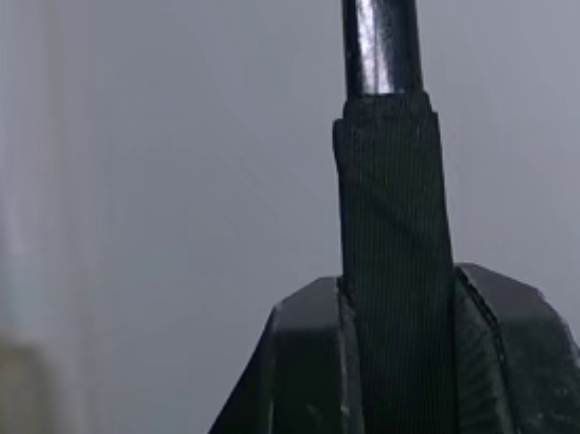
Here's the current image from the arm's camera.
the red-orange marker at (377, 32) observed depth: 10.1 centimeters
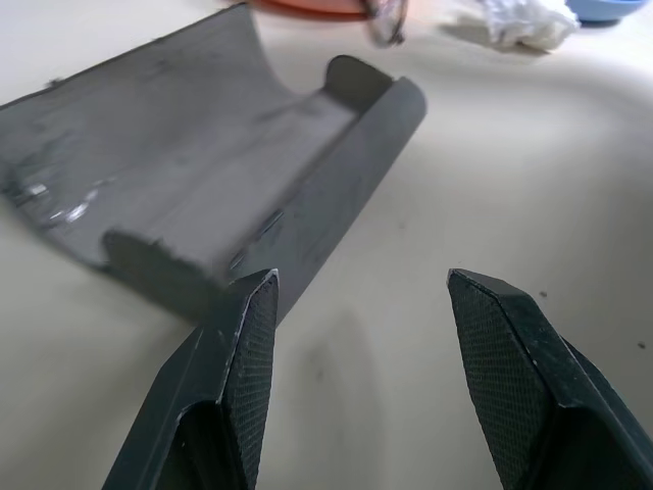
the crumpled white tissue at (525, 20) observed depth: 31.0 centimeters
